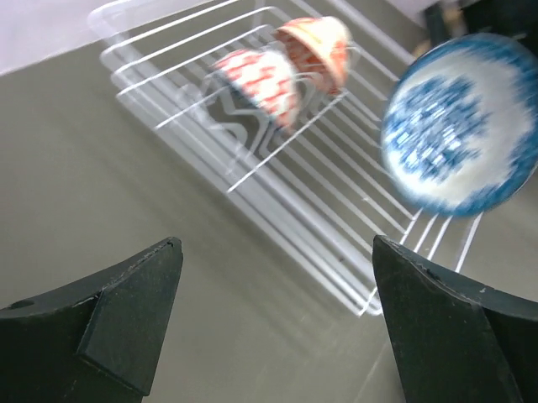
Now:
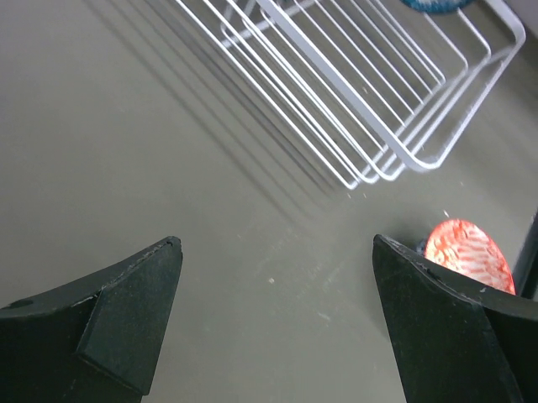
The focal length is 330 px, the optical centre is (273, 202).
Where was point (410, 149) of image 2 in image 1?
hidden
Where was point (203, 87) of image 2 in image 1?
[216, 226]
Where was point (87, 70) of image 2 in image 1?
[112, 229]
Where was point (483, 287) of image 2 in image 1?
on the gripper
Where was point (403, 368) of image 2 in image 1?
on the gripper
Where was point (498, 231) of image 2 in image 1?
hidden
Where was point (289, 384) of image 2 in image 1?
out of view
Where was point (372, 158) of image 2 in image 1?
hidden
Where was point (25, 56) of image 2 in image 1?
[59, 226]
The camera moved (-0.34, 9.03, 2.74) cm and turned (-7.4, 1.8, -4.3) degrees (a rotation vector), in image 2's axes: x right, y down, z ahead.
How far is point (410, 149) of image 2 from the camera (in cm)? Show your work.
In image 1: hidden, so can't triangulate
Estimated depth ≈ 41.7 cm
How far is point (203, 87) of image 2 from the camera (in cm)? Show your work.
In image 1: (216, 226)
Lens distortion: small
Corrected for the turn = (216, 226) rotated by (7.4, -1.8, 4.3) degrees = (205, 179)
Disparity in y = 179 − 87 = 92 px
Pixels from centre = 179 − 202 = -23 px
Depth = (focal length × move down − pixels from centre × move ahead) ÷ disparity = (330 × 9.03 − (-23) × 2.74) ÷ 92 = (2979.9 − (-63.02)) ÷ 92 = 3042.92 ÷ 92 = 33.1 cm
